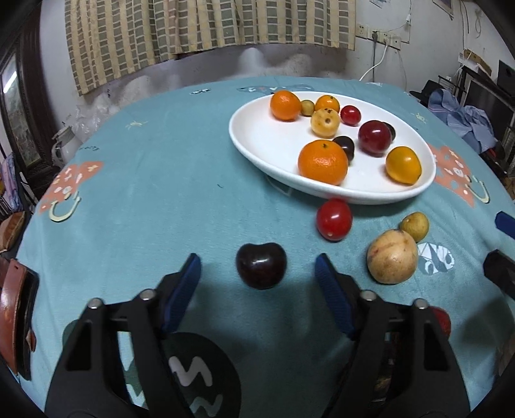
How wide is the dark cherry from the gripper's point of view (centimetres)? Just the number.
3.0
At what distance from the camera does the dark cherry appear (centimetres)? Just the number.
11.1
